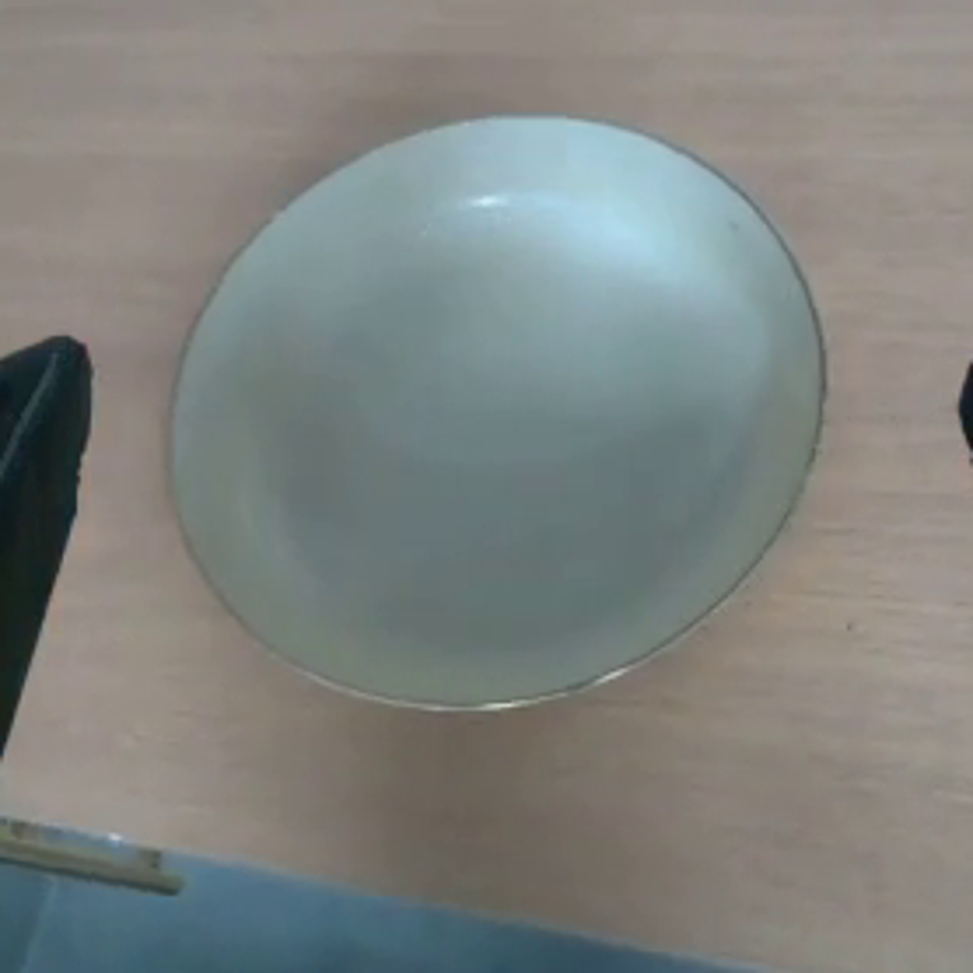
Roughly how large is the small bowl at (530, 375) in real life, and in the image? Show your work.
Actual size ≈ 15.0 cm
Edge pixels: (264, 642), (727, 179)
Size in the image = √((727 - 264)² + (642 - 179)²) = 655 px
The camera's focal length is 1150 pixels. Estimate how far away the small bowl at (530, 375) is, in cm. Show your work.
Depth = focal length × actual size / size in the image = 1150 × 15.0 / 655 = 26.3 cm
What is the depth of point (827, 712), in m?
0.228
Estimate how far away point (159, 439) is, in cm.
29.8
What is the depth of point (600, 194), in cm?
28.6
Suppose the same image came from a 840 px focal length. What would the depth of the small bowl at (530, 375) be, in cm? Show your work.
Depth = focal length × actual size / size in the image = 840 × 15.0 / 655 = 19.2 cm
